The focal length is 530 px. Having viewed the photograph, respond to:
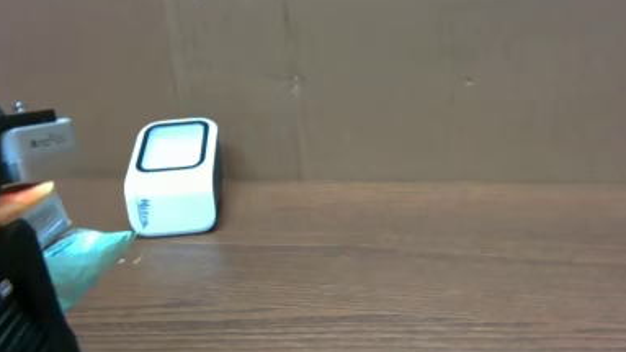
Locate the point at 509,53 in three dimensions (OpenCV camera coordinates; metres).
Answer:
(0.204, -0.126, 0.555)

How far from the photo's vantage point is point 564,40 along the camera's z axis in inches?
21.20

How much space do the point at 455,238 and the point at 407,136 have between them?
0.15m

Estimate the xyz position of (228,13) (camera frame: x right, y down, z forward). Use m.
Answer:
(-0.095, -0.180, 0.606)

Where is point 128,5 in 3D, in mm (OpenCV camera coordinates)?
(-214, -196, 628)

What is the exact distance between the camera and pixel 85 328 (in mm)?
413

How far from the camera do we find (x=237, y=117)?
0.65 metres

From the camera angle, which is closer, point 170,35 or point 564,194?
point 564,194

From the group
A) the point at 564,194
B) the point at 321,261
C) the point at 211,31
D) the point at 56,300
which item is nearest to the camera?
the point at 56,300

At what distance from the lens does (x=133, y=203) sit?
1.754 feet

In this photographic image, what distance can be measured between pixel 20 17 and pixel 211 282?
1.462 feet

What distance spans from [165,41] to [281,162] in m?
0.20

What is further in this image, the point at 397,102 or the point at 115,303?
the point at 397,102

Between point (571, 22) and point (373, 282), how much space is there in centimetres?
32.9

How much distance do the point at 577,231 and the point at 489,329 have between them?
0.18m

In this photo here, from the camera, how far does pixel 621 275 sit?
1.394 ft

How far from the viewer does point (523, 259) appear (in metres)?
0.46

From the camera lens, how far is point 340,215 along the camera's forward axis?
0.56 m

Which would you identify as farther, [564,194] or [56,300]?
[564,194]

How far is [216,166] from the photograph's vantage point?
57.7 centimetres

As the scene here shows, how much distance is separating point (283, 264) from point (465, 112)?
26.8cm

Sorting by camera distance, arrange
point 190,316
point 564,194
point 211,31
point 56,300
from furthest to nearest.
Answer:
point 211,31, point 564,194, point 190,316, point 56,300

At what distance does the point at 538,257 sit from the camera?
18.12 inches
